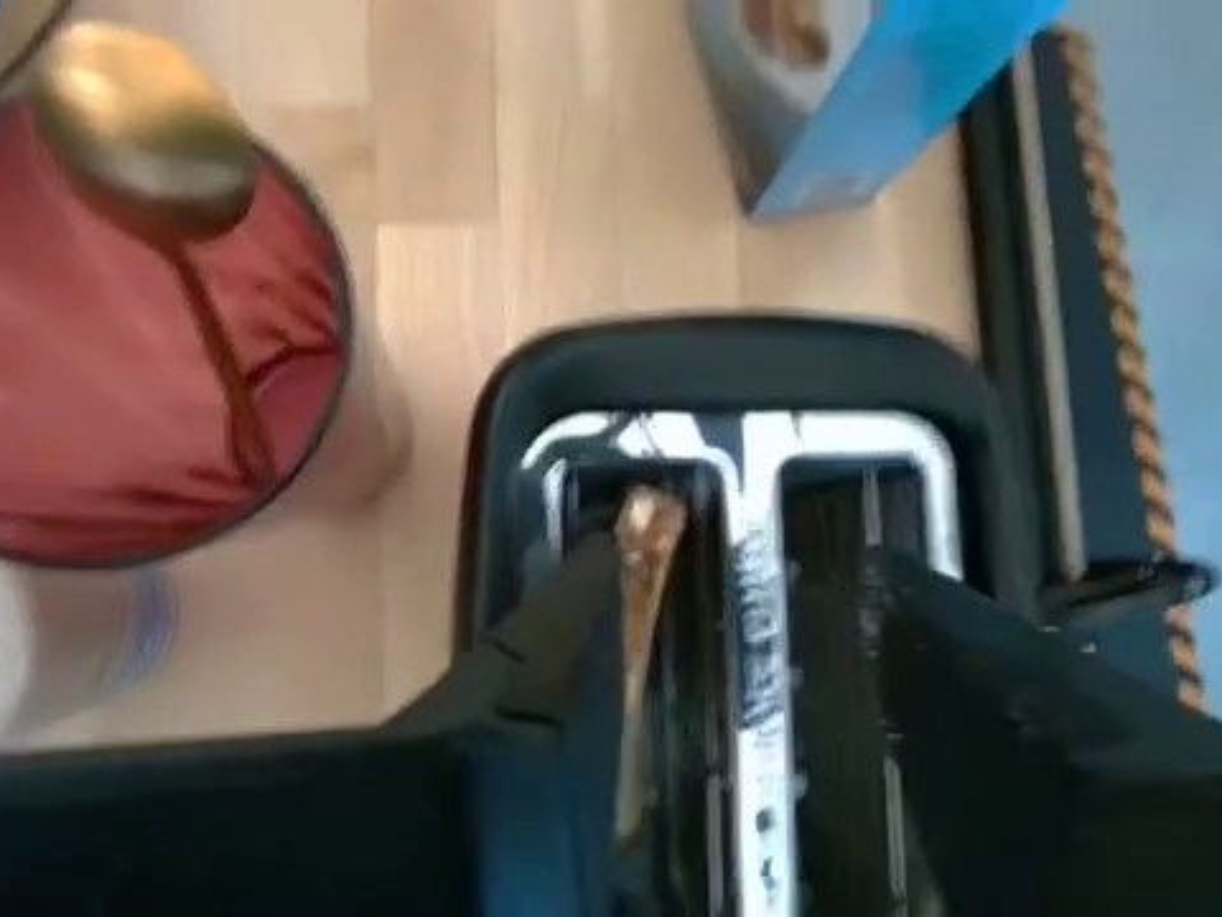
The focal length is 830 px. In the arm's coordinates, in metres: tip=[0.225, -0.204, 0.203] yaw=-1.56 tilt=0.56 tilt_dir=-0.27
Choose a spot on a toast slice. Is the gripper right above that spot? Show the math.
Toast slice: pixel (647, 541)
Spot straight below the gripper: (683, 596)
Error right in the picture ≈ -0.008 m
Error up in the picture ≈ 0.010 m
Picture right, in the arm's axes = (cos(yaw), sin(yaw)) = (cos(-1.56), sin(-1.56)) = (0.011, -1.000)
Picture up, in the arm's axes = (-sin(yaw), cos(yaw)) = (1.000, 0.011)
Move = error right × picture right + error up × picture up = -0.008 × (0.011, -1.000) + 0.010 × (1.000, 0.011) = (0.010, 0.008) m
Target = tip + move = (0.225, -0.204) + (0.010, 0.008) = (0.235, -0.196) m
Distance to move = √(0.010² + 0.008²) = 0.013 m
Lined up (within 0.02 m)? 0.013 < 0.02, so yes
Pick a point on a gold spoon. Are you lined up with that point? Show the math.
Gold spoon: pixel (136, 128)
Spot straight below the gripper: (683, 596)
Error right in the picture ≈ -0.104 m
Error up in the picture ≈ 0.083 m
Picture right, in the arm's axes = (cos(yaw), sin(yaw)) = (cos(-1.56), sin(-1.56)) = (0.011, -1.000)
Picture up, in the arm's axes = (-sin(yaw), cos(yaw)) = (1.000, 0.011)
Move = error right × picture right + error up × picture up = -0.104 × (0.011, -1.000) + 0.083 × (1.000, 0.011) = (0.082, 0.105) m
Target = tip + move = (0.225, -0.204) + (0.082, 0.105) = (0.307, -0.099) m
Distance to move = √(0.082² + 0.105²) = 0.133 m
Lined up (within 0.02 m)? 0.133 ≥ 0.02, so no
